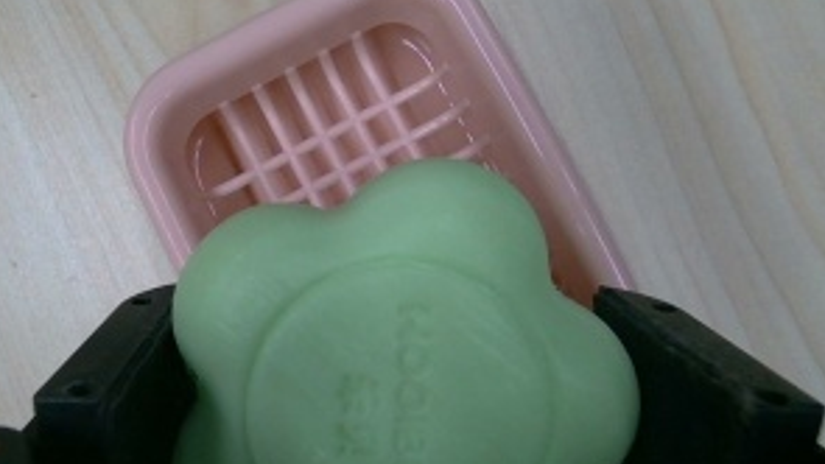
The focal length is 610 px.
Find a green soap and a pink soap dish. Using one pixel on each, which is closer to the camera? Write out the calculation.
Green soap: at (412, 415), depth ≈ 6.6 cm
Pink soap dish: at (364, 82), depth ≈ 14.9 cm
Comparison: 6.6 < 14.9
Answer: green soap
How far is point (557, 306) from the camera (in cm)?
7.2
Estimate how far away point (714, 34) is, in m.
0.16
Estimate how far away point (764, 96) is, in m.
0.16
